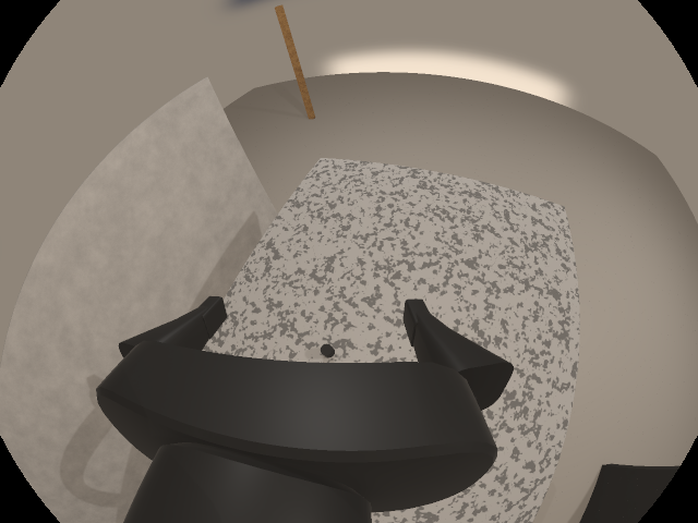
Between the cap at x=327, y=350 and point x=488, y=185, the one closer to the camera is the cap at x=327, y=350.
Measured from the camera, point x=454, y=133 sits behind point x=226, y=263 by 47.4 in.
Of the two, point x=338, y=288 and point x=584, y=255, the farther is point x=584, y=255.
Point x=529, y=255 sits 13.3 in from the camera.
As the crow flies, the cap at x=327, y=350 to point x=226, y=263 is 22.8 in.
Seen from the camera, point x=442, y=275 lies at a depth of 13.8 in.
